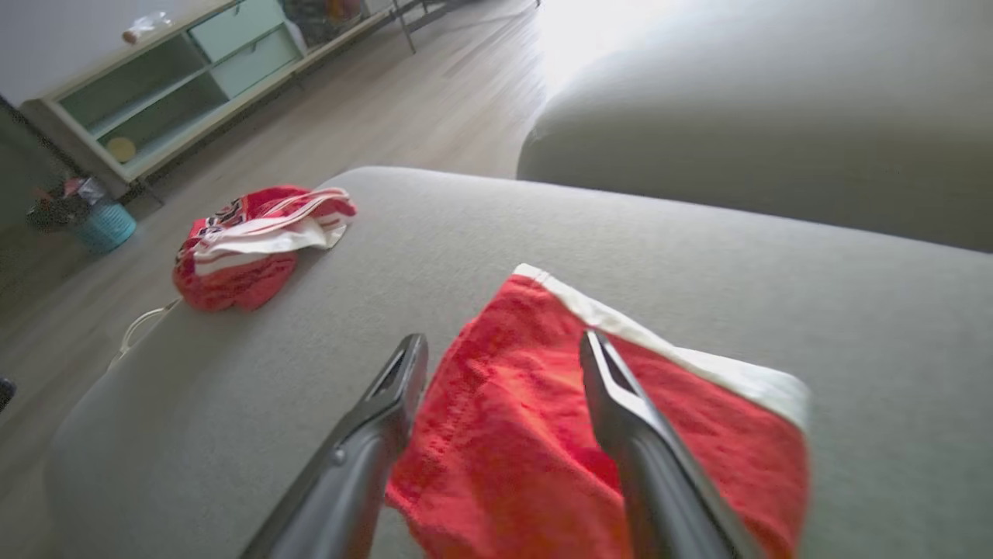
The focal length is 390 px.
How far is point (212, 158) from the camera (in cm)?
184.1
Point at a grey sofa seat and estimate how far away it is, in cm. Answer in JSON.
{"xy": [794, 109], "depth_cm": 36.2}
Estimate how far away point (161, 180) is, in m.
1.867
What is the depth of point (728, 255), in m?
0.252
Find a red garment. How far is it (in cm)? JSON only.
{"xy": [236, 258], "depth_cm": 34.1}
